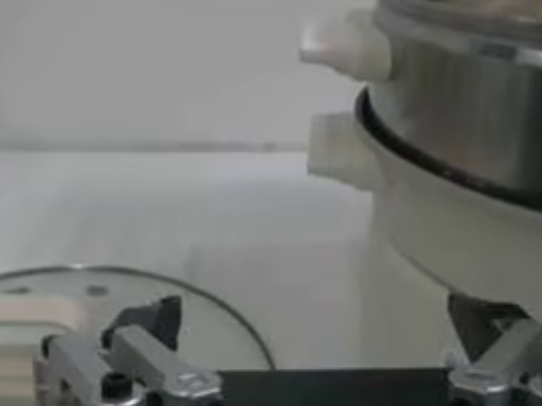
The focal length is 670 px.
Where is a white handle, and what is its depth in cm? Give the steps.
Position in the image: (342, 43)
Endpoints: (301, 45), (388, 45)
Span in pixels = 388 − 301 = 87 px
True span ≈ 4.3 cm
Depth = focal length × true span ÷ span in pixels = 670 × 4.3 ÷ 87 = 33.1 cm
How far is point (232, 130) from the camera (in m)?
0.726
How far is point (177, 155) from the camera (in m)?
0.706
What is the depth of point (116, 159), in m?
0.698
